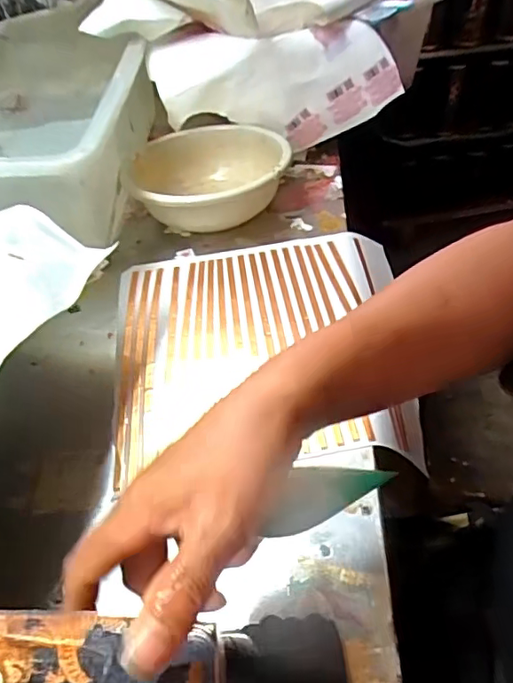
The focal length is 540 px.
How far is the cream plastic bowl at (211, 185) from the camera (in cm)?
65.7
